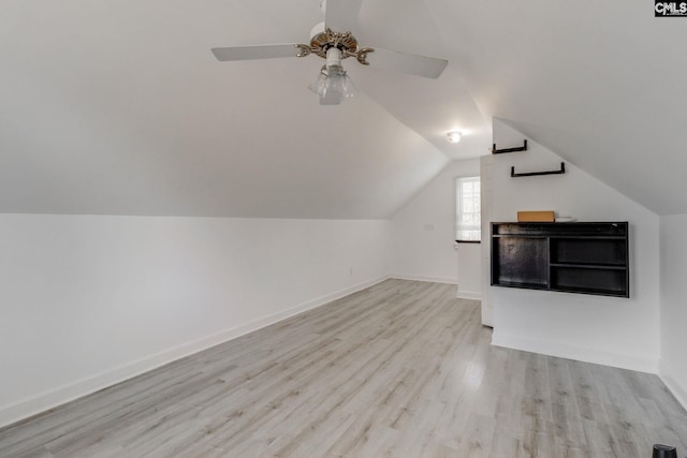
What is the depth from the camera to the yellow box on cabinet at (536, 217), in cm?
301.5
